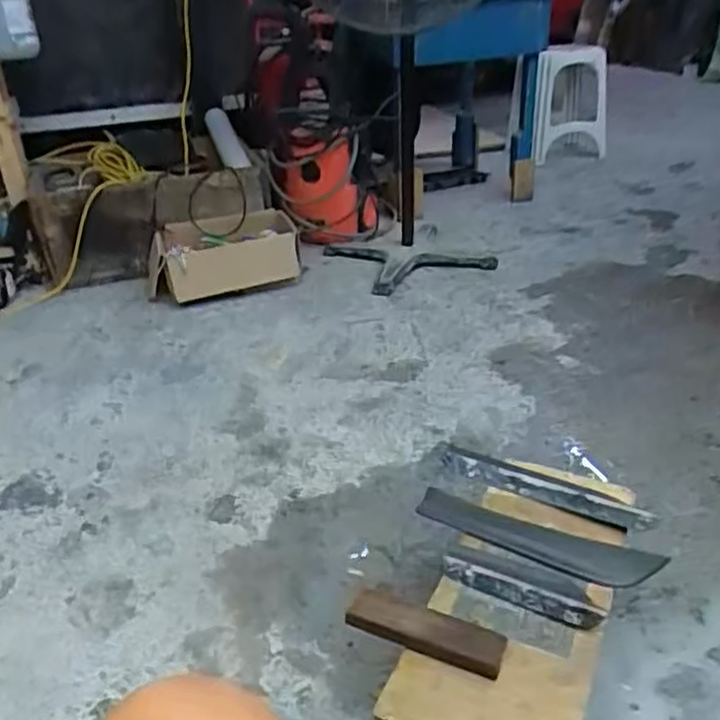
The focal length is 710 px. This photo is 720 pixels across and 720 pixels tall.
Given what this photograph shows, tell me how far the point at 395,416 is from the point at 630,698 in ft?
2.197

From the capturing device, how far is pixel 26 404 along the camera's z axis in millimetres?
1505

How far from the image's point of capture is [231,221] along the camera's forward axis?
198.7cm

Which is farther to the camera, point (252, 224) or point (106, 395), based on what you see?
point (252, 224)

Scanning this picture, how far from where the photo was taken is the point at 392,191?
2.580m

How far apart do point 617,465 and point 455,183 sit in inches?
62.07

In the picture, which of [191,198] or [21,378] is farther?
[191,198]

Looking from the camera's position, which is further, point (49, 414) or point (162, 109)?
point (162, 109)

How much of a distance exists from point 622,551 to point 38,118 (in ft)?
6.843

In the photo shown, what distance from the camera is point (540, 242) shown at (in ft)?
6.739

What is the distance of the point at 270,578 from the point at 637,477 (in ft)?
2.033

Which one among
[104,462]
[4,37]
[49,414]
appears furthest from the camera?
[4,37]

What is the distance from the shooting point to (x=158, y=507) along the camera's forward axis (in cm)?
117.8

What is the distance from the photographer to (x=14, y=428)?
1.426m

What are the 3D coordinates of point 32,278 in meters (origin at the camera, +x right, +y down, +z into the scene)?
(-0.905, -0.224, 1.946)

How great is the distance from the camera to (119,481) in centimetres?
126.5

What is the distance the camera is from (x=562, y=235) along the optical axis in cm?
205.6

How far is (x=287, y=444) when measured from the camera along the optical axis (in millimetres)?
1322

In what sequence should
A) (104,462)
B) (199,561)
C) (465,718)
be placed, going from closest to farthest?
(465,718)
(199,561)
(104,462)

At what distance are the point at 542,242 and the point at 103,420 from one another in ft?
4.297

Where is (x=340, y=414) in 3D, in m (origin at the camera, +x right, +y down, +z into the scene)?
(-0.039, 0.109, 1.398)

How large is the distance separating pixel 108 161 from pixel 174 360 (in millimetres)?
825

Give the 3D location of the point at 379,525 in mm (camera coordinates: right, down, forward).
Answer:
(31, 263, 1120)
